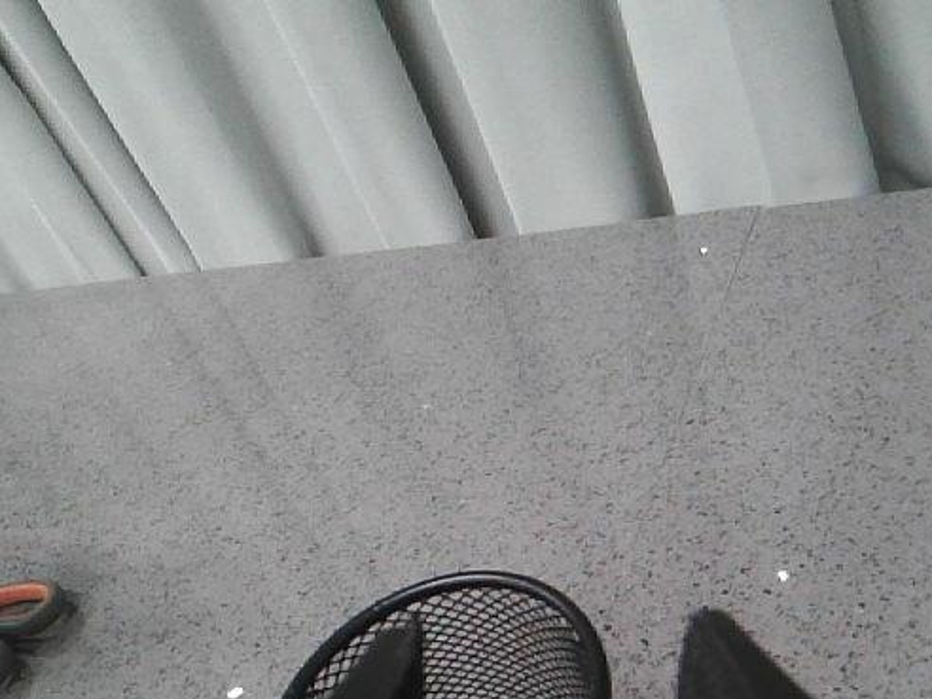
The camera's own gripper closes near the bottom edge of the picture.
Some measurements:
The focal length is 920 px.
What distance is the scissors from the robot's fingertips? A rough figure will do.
45cm

